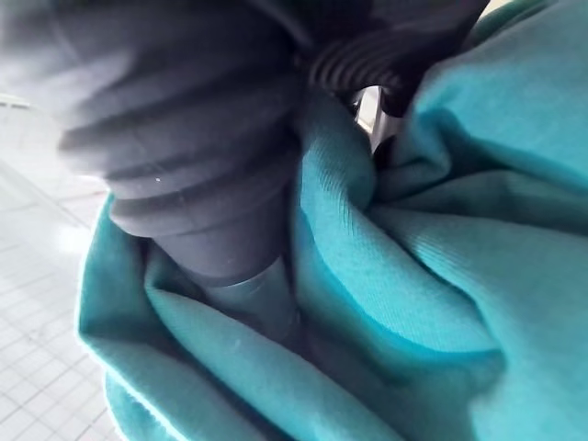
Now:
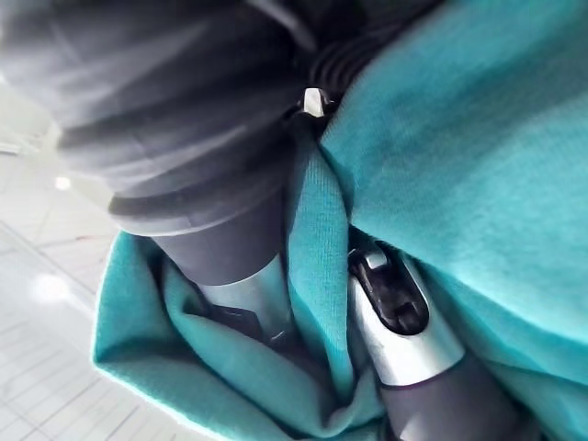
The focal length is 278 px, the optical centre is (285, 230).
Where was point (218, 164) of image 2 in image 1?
on the gripper
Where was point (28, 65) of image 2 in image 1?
on the gripper
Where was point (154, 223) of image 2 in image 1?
on the gripper
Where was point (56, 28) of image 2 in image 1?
on the gripper
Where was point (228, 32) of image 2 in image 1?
on the gripper
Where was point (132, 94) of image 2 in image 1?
on the gripper
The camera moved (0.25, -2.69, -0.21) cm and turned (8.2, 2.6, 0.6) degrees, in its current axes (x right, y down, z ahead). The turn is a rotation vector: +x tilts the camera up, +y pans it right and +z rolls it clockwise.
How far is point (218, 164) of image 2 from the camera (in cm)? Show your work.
In image 1: it moves with the camera, so can't triangulate
Depth ≈ 6.0 cm
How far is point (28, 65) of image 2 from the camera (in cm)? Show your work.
In image 1: it moves with the camera, so can't triangulate
Depth ≈ 4.5 cm
